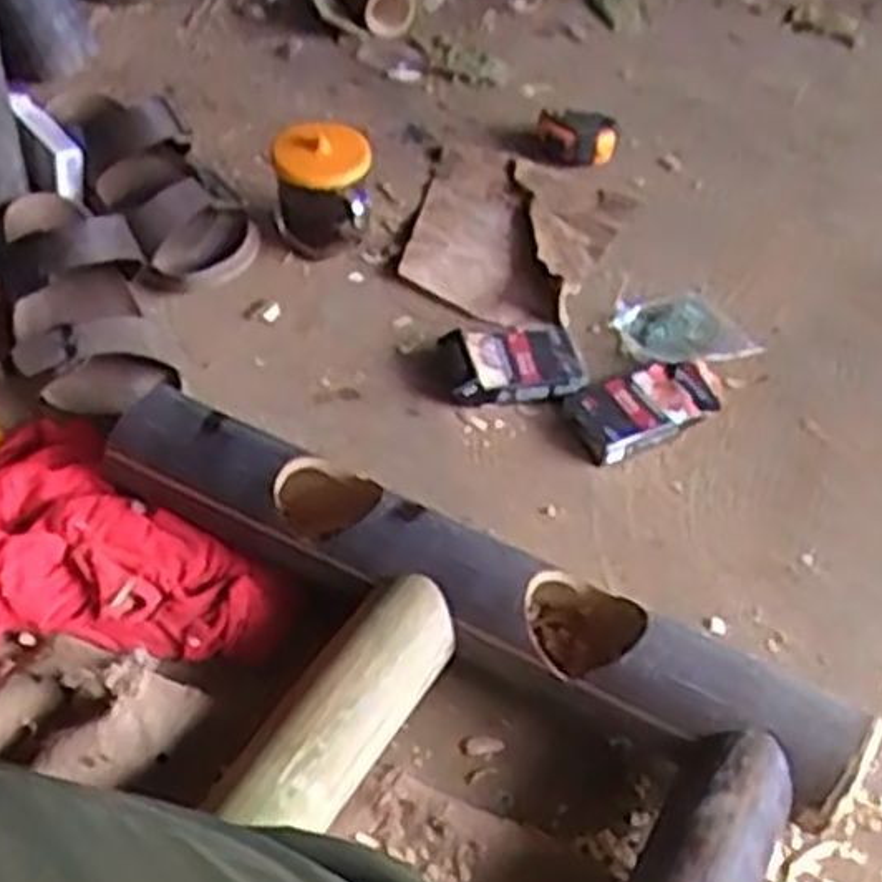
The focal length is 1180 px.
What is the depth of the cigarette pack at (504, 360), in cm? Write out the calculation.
Opposite edges: (444, 369), (581, 362)
Real size: about 10.7 cm
Size in the image = sqrt((581 - 444)^2 + (369 - 362)^2) = 137 px
Depth = focal length * real size / size in the image = 1180 * 10.7 / 137 = 92.2 cm
